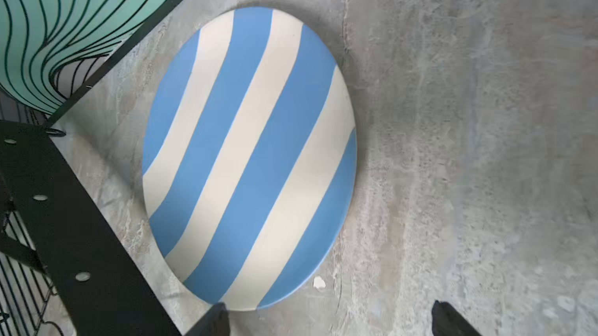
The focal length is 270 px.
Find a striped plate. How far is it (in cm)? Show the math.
Pixel: (251, 145)
Edges: (239, 309), (260, 7)
Size in pixels = √((260 − 239)² + (309 − 7)²) = 303 px
Real size ≈ 19.7 cm
Depth = focal length × real size ÷ size in pixels = 270 × 19.7 ÷ 303 = 17.6 cm
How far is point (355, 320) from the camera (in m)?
0.155
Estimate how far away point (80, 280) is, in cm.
18.1
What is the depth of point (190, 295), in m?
0.215
